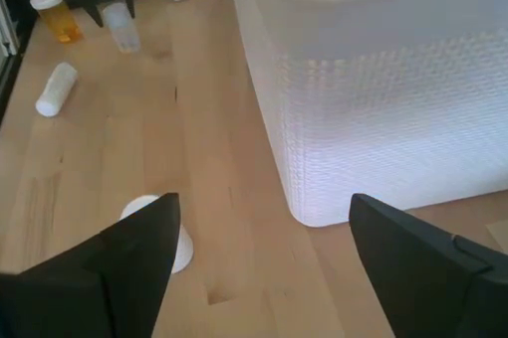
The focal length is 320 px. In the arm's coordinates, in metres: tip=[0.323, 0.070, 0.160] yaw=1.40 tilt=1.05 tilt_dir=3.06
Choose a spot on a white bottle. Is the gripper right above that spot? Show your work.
White bottle: pixel (63, 79)
Spot straight below the gripper: (287, 325)
Gap right in the picture ≈ -0.263 m
Gap up in the picture ≈ 0.294 m
Picture right, in the arm's axes = (cos(yaw), sin(yaw)) = (cos(1.40), sin(1.40)) = (0.170, 0.985)
Picture up, in the arm's axes = (-sin(yaw), cos(yaw)) = (-0.985, 0.170)
Move = gap right × picture right + gap up × picture up = -0.263 × (0.170, 0.985) + 0.294 × (-0.985, 0.170) = (-0.334, -0.209) m
New position = tip + move = (0.323, 0.070) + (-0.334, -0.209) = (-0.011, -0.139) m
Length of the move = √((-0.334)² + (-0.209)²) = 0.394 m
Lined up (within 0.02 m)? 0.394 ≥ 0.02, so no
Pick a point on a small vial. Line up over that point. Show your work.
Small vial: pixel (121, 23)
Spot straight below the gripper: (287, 325)
Gap right in the picture ≈ -0.190 m
Gap up in the picture ≈ 0.371 m
Picture right, in the arm's axes = (cos(yaw), sin(yaw)) = (cos(1.40), sin(1.40)) = (0.170, 0.985)
Picture up, in the arm's axes = (-sin(yaw), cos(yaw)) = (-0.985, 0.170)
Move = gap right × picture right + gap up × picture up = -0.190 × (0.170, 0.985) + 0.371 × (-0.985, 0.170) = (-0.398, -0.124) m
New position = tip + move = (0.323, 0.070) + (-0.398, -0.124) = (-0.075, -0.054) m
Length of the move = √((-0.398)² + (-0.124)²) = 0.417 m
Lined up before the move (within 0.02 m)? 0.417 ≥ 0.02, so no
